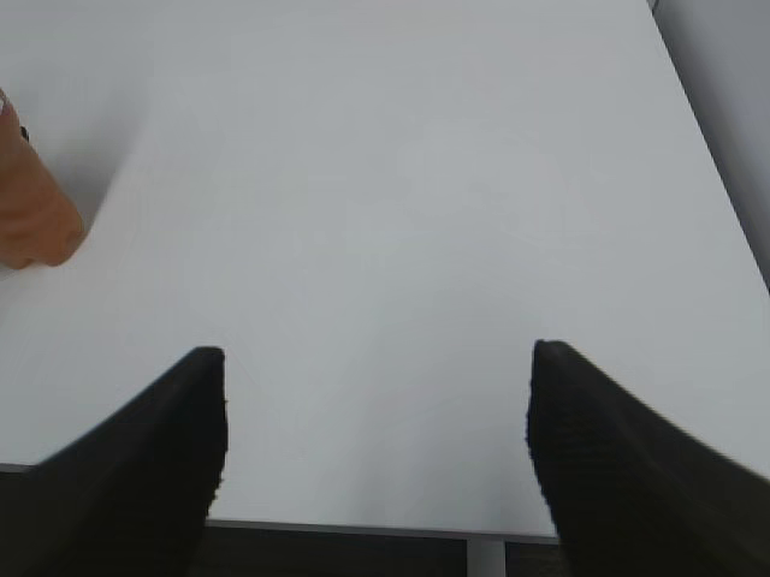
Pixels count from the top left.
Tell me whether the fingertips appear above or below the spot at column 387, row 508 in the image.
Above
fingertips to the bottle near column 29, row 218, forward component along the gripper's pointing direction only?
Approximately 277 mm
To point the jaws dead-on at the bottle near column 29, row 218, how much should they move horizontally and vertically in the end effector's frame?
Left 227 mm, down 60 mm
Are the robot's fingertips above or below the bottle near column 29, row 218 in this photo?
Below
